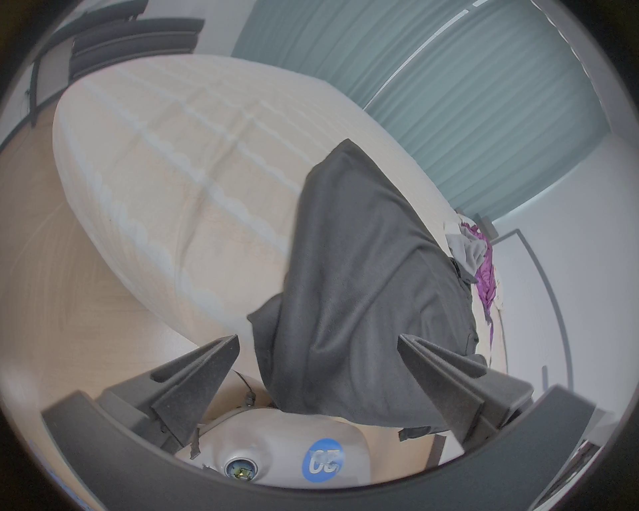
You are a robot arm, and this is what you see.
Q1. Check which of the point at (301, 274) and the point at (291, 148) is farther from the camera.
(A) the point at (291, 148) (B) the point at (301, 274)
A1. A

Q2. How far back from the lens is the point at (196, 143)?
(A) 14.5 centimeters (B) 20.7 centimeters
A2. A

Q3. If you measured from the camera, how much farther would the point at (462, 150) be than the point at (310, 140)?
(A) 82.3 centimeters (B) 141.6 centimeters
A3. A

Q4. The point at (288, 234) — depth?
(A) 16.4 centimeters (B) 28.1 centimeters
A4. A

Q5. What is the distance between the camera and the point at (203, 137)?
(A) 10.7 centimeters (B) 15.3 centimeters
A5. B

